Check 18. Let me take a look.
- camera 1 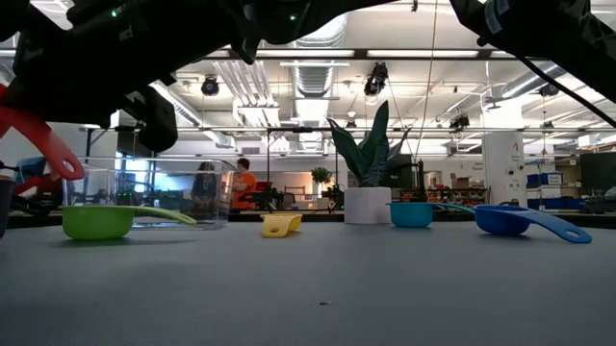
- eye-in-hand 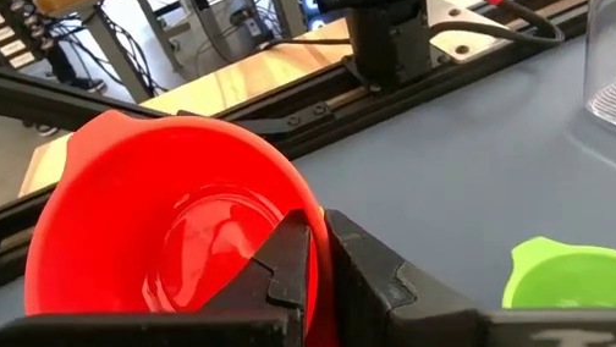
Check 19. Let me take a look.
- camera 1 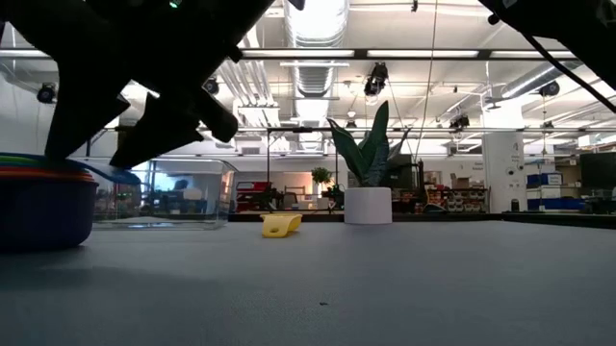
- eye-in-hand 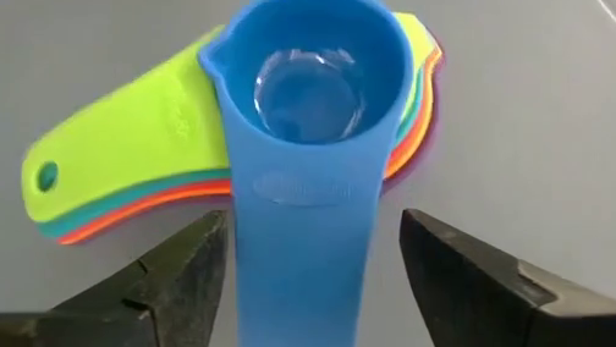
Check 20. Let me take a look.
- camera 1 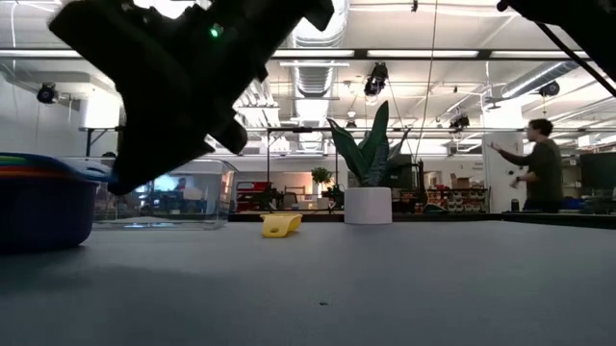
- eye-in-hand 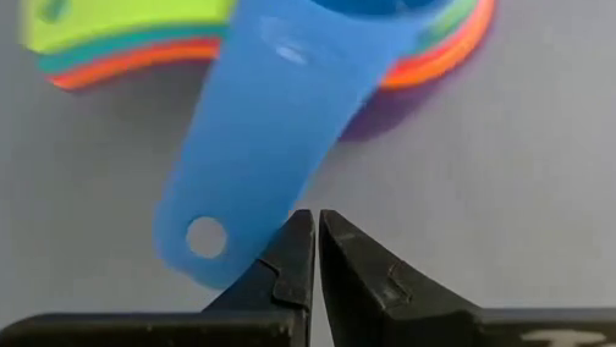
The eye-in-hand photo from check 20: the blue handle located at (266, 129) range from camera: 0.11 meters
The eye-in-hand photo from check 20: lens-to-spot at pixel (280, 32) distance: 0.11 meters
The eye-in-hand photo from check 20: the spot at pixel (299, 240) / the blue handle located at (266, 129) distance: 0.04 meters
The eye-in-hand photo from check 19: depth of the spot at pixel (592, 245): 0.18 meters
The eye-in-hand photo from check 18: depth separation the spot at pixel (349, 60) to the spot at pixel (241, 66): 0.09 meters
